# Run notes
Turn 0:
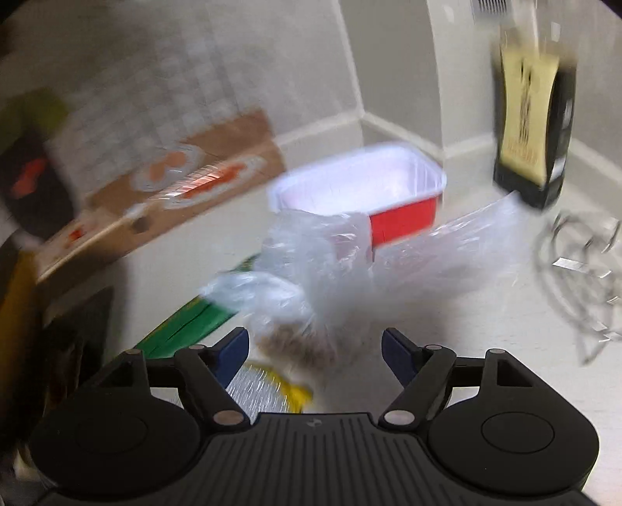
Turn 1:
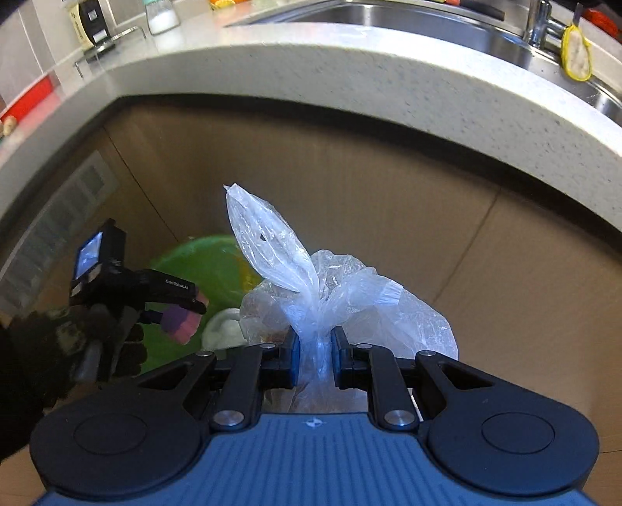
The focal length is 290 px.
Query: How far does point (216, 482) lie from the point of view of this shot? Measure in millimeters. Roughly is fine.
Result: It's 37 mm away.
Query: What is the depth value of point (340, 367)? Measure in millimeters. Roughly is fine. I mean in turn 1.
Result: That's 92 mm.
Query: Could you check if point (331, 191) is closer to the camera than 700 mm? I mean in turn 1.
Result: Yes.
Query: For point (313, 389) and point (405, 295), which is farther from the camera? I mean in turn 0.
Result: Looks like point (405, 295).
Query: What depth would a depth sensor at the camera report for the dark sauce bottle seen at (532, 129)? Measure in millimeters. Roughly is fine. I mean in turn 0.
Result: Maybe 207 mm.
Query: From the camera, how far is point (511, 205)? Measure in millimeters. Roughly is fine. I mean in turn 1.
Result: Roughly 201 mm.
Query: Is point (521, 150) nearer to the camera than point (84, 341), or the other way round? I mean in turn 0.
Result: Pretty sure it's point (521, 150).
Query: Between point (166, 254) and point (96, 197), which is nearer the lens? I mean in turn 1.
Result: It looks like point (96, 197) is nearer.
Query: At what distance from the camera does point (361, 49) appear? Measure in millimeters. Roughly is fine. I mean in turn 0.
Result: Roughly 307 mm from the viewpoint.
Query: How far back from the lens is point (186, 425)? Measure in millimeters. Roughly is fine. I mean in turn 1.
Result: 49 mm.
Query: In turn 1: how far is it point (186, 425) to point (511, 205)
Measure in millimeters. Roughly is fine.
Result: My estimate is 259 mm.
